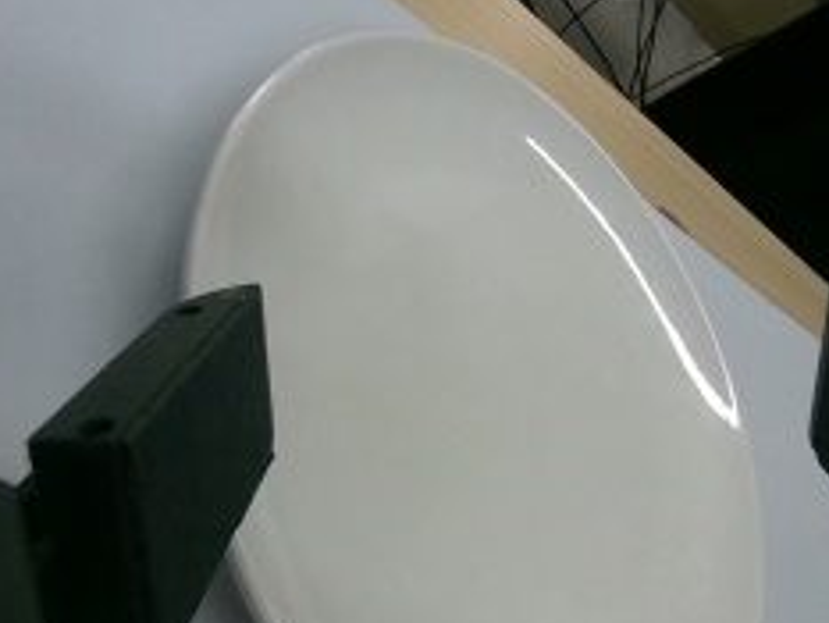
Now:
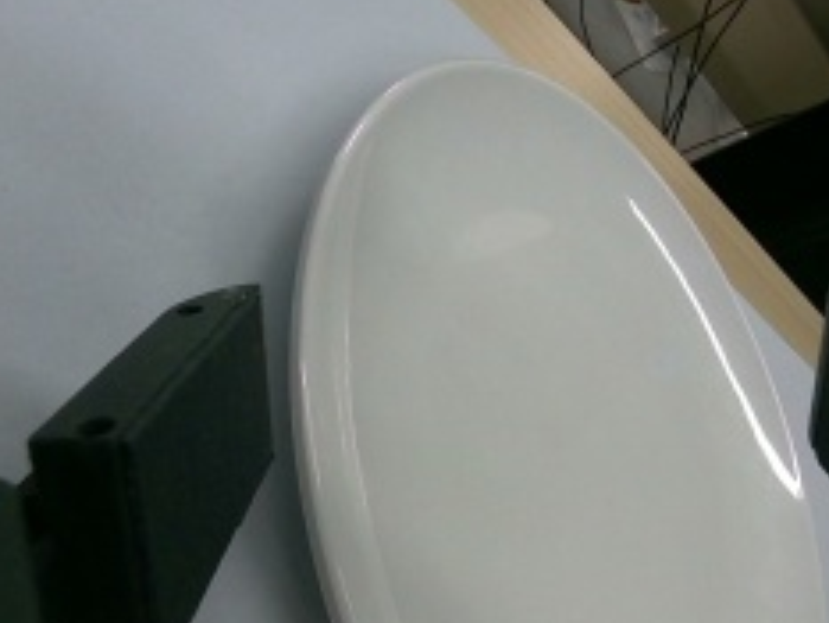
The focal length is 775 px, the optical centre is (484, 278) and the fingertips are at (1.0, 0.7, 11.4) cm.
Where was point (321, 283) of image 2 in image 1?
[206, 273]
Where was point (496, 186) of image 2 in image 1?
[410, 153]
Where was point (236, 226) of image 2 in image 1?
[127, 219]
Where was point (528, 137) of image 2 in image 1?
[441, 99]
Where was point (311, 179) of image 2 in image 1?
[200, 165]
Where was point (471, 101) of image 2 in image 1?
[375, 71]
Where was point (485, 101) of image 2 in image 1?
[391, 69]
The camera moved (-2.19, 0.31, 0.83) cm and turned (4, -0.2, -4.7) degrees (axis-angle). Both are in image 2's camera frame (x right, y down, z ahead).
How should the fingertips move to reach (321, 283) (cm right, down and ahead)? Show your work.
In image 1: (206, 273)
Lens distortion: small
Without the rotation = (206, 273) rotated by (-4, 0.2, 4.7) degrees = (208, 304)
Parallax in x = 208 − 321 = -113 px
Pixels from centre = 208 − 484 = -276 px
Depth = (focal length × move right − pixels from centre × move ahead) ÷ parallax = (775 × (-2.19) − (-276) × 0.83) ÷ (-113) = (-1697.25 − (-229.08)) ÷ (-113) = -1468.17 ÷ (-113) = 13.0 cm
Right of the camera = (x − centre x) × depth ÷ focal length = (321 − 484) × 13.0 ÷ 775 = -2.7 cm
Down from the camera = (y − centre y) × depth ÷ focal length = (283 − 278) × 13.0 ÷ 775 = 0.1 cm
Offset = (right, down, depth) − fingertips = (-2.7, 0.1, 13.0) − (1.0, 0.7, 11.4) = (-3.7, -0.6, 1.6) cm
Is that point where the fingertips would close? no
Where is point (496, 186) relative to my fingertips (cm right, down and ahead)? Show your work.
In image 1: (410, 153)
Lens distortion: small
Without the rotation = (410, 153) rotated by (-4, 0.2, 4.7) degrees = (422, 202)
Parallax in x = 422 − 496 = -74 px
Pixels from centre = 422 − 484 = -62 px
Depth = (focal length × move right − pixels from centre × move ahead) ÷ parallax = (775 × (-2.19) − (-62) × 0.83) ÷ (-74) = (-1697.25 − (-51.46)) ÷ (-74) = -1645.79 ÷ (-74) = 22.2 cm
Right of the camera = (x − centre x) × depth ÷ focal length = (496 − 484) × 22.2 ÷ 775 = 0.3 cm
Down from the camera = (y − centre y) × depth ÷ focal length = (186 − 278) × 22.2 ÷ 775 = -2.6 cm
Offset = (right, down, depth) − fingertips = (0.3, -2.6, 22.2) − (1.0, 0.7, 11.4) = (-0.7, -3.3, 10.8) cm
Is that point where the fingertips would close? no
